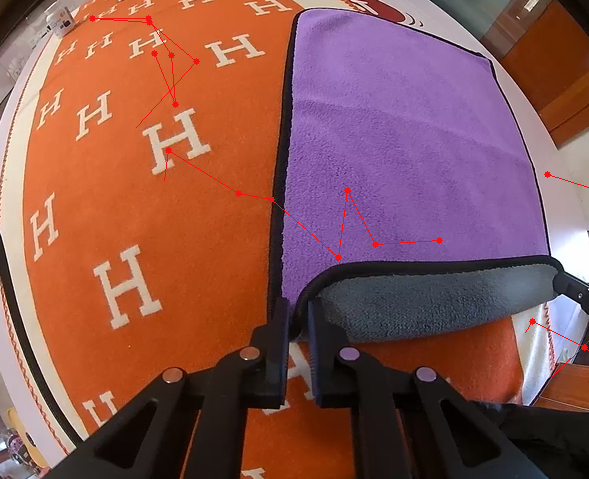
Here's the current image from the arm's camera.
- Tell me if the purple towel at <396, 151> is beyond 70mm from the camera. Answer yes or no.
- Yes.
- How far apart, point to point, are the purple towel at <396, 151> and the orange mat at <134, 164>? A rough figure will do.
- 191mm.
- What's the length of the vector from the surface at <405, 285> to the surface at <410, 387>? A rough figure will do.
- 73mm.
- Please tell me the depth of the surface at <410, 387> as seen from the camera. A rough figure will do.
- 65mm.
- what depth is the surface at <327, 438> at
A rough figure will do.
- 125mm.
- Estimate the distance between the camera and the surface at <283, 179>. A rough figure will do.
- 149mm.
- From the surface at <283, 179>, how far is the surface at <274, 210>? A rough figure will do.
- 21mm.
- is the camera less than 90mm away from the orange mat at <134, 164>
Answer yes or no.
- No.
